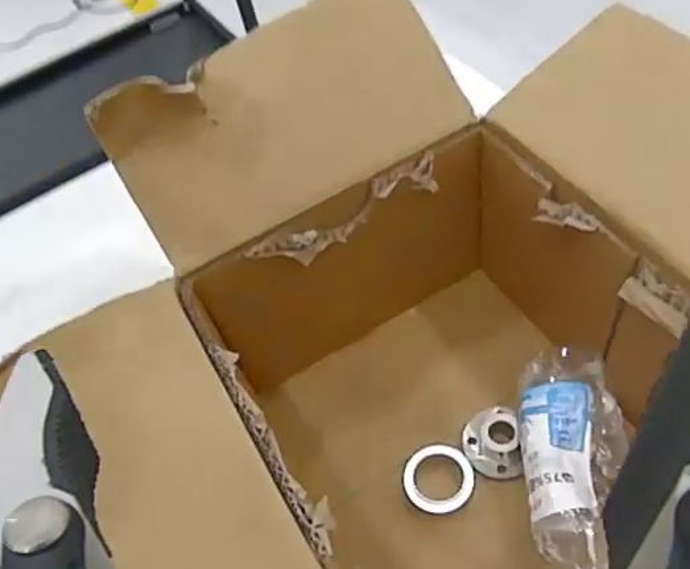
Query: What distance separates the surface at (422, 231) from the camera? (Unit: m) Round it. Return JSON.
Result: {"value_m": 0.49}
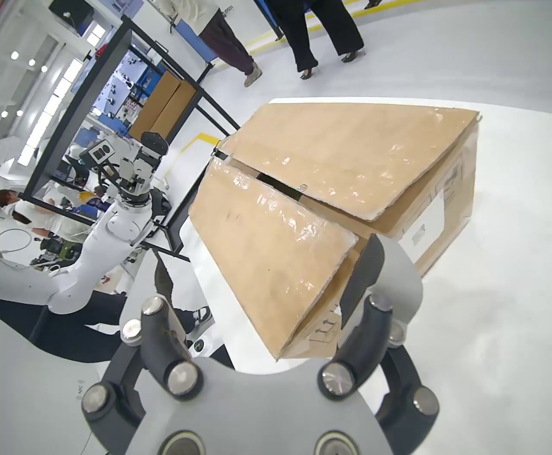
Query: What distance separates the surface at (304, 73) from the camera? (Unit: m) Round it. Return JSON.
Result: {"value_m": 1.86}
